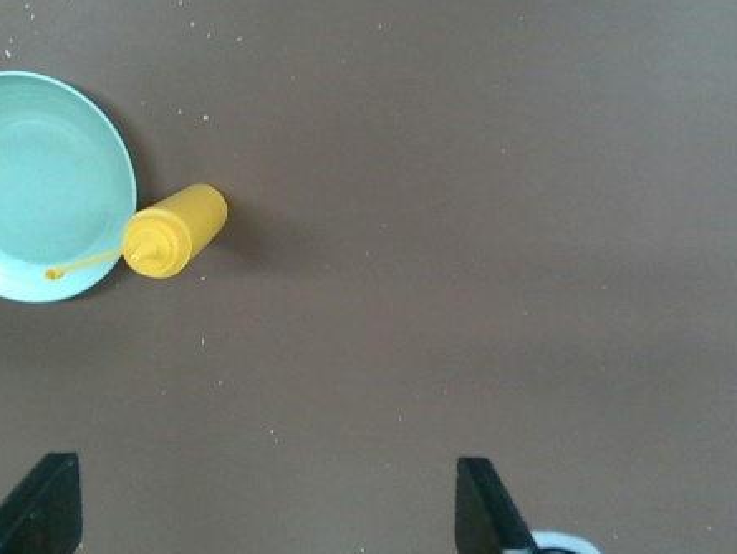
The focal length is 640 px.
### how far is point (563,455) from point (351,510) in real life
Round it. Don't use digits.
eight inches

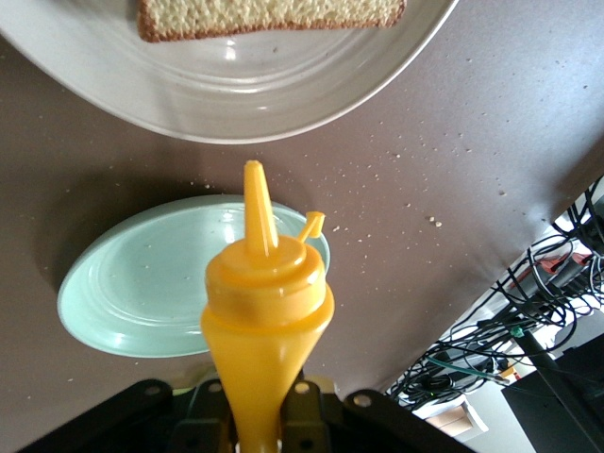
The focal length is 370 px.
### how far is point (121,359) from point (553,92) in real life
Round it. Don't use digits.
eighteen inches

